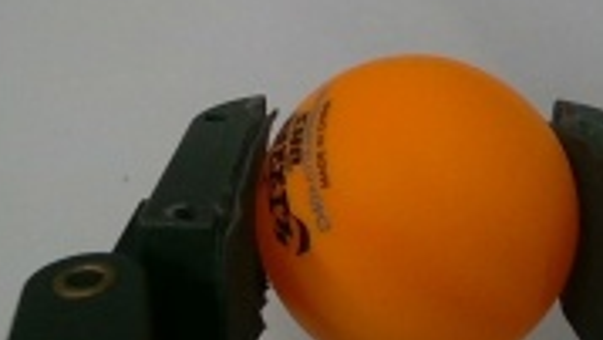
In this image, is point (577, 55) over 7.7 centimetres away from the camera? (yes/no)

yes

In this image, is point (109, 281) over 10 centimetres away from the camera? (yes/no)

no

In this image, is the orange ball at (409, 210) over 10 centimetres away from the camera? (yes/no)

no

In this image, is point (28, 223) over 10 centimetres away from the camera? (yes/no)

yes

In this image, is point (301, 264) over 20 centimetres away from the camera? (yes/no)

no

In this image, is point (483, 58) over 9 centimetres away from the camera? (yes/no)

yes

